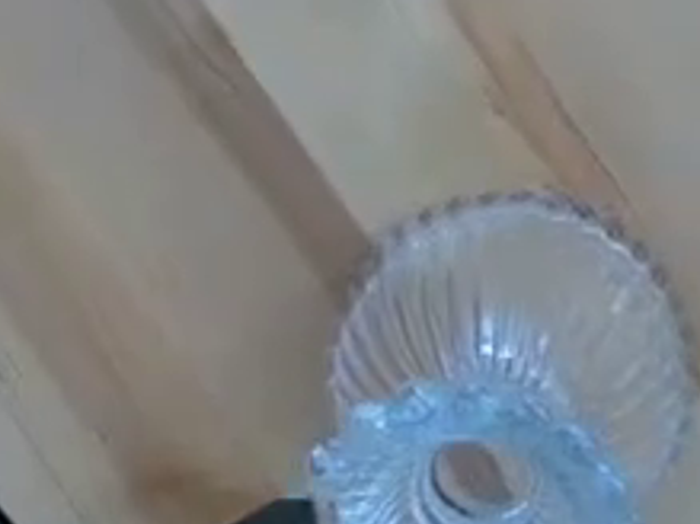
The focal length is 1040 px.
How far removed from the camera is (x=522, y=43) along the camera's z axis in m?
0.185

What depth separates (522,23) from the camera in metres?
0.184

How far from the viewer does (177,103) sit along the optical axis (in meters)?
0.199

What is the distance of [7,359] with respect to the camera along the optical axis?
21.3 cm

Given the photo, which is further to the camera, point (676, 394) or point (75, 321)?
point (75, 321)

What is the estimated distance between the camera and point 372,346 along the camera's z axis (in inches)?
7.50

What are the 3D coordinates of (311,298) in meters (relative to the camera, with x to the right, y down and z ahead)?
(-0.006, 0.007, 0.198)

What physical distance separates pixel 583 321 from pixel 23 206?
107mm

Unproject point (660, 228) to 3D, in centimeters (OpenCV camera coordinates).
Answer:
(5.7, -0.6, 18.3)

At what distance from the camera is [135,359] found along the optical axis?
207 mm

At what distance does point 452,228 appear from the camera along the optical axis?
0.624 ft

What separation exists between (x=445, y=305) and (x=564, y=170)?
0.106ft

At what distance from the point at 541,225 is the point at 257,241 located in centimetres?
5.3

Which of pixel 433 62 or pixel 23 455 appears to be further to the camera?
pixel 23 455

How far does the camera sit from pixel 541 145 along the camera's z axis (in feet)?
0.610

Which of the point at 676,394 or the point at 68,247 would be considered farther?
the point at 68,247

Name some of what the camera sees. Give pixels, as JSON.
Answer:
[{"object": "ribbed glass holder", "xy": [493, 471]}]

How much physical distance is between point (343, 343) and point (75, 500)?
65mm
